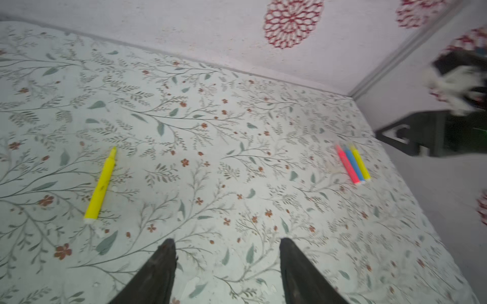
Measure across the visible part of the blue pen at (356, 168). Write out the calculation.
Actual size ≈ 10.7 cm
Opposite edges: (346, 147), (362, 181)
Size in the image = √((362 - 346)² + (181 - 147)²) = 38 px
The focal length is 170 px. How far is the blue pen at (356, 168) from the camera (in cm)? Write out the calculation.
Depth = focal length · actual size / size in the image = 170 · 10.7 / 38 = 47.9 cm
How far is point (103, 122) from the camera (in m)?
0.336
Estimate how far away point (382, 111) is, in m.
0.682
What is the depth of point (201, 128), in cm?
40.3
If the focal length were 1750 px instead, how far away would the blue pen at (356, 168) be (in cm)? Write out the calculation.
Depth = focal length · actual size / size in the image = 1750 · 10.7 / 38 = 492.8 cm
